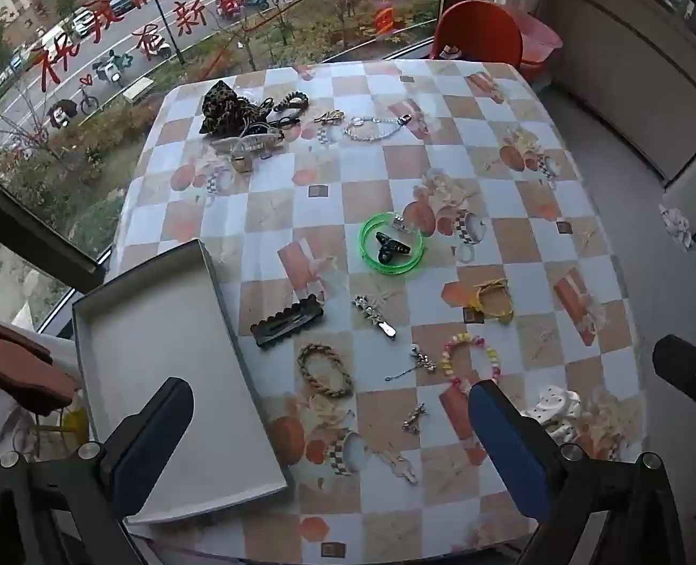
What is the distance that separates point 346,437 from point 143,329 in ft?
0.888

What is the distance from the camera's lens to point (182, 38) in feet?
1.754

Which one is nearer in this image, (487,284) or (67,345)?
(487,284)

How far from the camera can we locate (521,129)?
1.513 feet

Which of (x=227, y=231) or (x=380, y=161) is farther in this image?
(x=380, y=161)

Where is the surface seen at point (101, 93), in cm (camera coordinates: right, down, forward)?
(-53.7, -42.4, 48.3)

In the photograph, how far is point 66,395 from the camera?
0.458 metres

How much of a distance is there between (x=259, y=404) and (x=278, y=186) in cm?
27.7

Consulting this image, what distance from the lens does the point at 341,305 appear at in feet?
1.185

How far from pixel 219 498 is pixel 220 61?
91.1cm

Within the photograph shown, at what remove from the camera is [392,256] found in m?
0.372

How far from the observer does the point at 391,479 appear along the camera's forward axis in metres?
0.290

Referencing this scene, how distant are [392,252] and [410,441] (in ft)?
0.679

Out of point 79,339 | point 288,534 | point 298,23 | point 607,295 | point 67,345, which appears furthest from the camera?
point 298,23

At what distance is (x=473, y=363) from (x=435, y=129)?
0.349 meters

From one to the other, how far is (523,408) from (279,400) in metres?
0.268

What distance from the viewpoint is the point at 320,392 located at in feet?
1.070

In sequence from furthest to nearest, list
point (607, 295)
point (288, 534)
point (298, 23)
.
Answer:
1. point (298, 23)
2. point (607, 295)
3. point (288, 534)

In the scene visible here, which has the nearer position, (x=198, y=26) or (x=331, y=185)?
(x=331, y=185)

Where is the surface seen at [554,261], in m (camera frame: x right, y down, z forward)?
(0.274, -0.028, 0.374)

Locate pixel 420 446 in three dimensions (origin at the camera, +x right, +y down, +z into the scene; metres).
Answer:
(0.076, 0.167, 0.303)

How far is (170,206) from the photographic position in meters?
0.415

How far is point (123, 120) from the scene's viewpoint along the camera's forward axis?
1.908 ft
